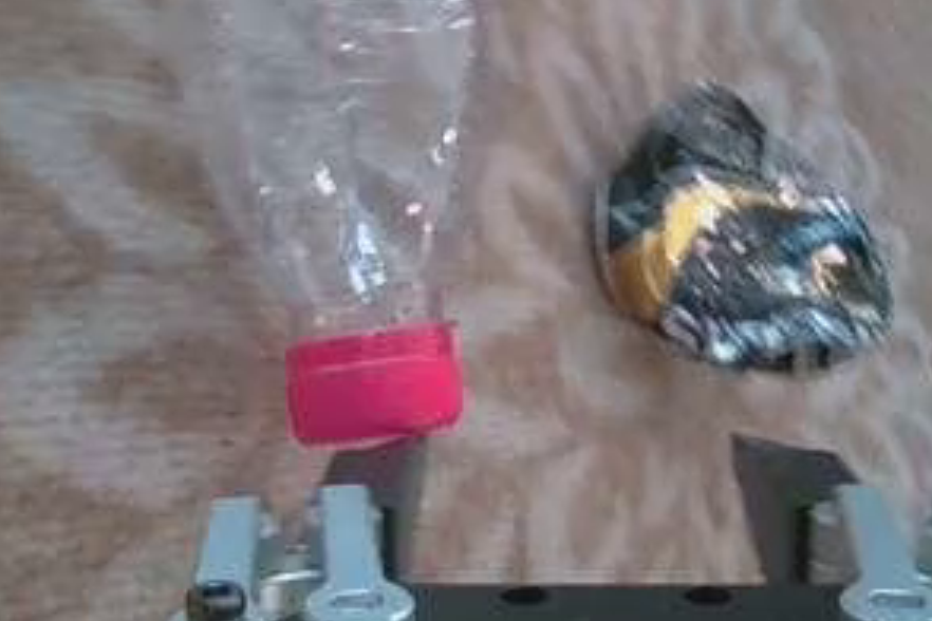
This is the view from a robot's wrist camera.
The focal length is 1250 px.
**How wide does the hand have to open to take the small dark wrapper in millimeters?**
83mm

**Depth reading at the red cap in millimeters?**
214mm

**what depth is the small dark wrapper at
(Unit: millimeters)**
354mm

